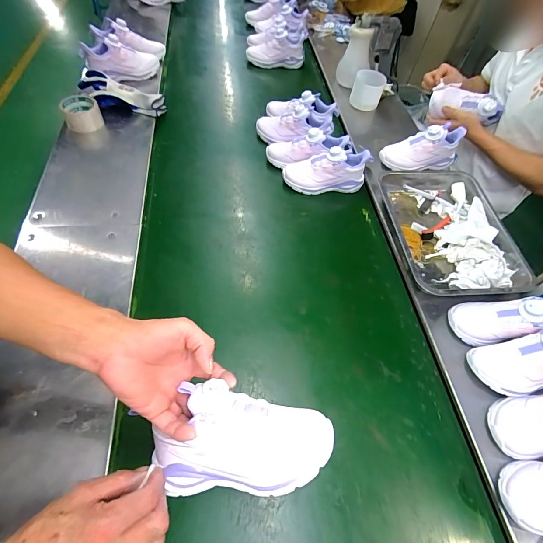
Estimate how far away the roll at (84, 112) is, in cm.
87.8
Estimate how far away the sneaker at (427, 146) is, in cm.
82.5
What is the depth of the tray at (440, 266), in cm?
73.8
